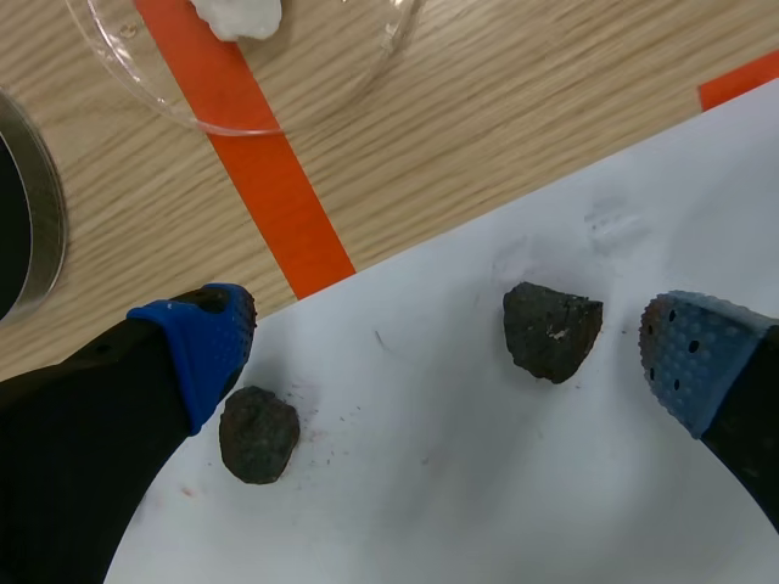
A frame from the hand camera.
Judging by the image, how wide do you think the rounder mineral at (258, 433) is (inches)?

0.9 inches

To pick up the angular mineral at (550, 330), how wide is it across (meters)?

0.023 meters

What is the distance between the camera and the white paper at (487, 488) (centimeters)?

15.1 centimeters

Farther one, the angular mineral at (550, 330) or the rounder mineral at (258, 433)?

the rounder mineral

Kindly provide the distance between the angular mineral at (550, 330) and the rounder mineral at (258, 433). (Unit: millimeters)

86 millimeters

